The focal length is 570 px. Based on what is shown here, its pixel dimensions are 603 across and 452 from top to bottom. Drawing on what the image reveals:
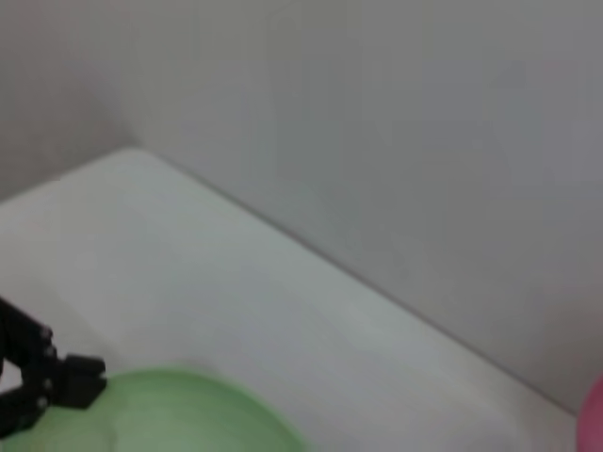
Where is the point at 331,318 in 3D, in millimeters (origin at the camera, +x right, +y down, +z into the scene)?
(19, 75, 467)

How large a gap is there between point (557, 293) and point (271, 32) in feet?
0.866

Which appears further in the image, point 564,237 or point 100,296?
point 100,296

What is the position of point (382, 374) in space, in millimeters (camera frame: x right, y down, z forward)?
(55, 110, 427)

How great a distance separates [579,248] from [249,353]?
24.3cm

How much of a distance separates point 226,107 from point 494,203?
0.249 m

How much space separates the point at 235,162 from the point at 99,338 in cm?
19.9

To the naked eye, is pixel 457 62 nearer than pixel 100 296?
Yes

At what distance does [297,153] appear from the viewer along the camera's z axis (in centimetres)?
47.2

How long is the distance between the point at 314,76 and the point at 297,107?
0.121 ft

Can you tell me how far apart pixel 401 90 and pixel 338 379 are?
21.2cm

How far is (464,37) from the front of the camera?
31.4 centimetres

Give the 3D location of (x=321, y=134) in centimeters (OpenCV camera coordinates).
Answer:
(1.1, -7.2, 44.0)

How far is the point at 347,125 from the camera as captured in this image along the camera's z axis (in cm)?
41.6

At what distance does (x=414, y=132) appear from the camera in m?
0.379

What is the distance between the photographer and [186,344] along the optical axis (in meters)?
0.444

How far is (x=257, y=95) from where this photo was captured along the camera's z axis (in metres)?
0.464

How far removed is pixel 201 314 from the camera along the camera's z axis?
468mm

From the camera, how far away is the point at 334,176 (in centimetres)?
45.7

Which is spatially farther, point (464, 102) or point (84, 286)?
point (84, 286)

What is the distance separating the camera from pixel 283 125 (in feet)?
1.524
